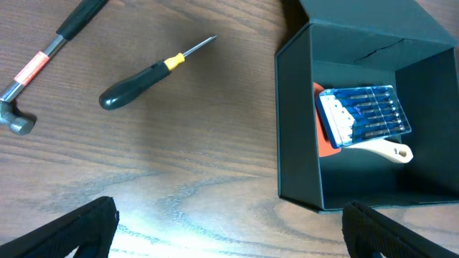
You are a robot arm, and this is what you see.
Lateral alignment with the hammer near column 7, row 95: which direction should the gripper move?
Left.

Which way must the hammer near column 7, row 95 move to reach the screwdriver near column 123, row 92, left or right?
Right.

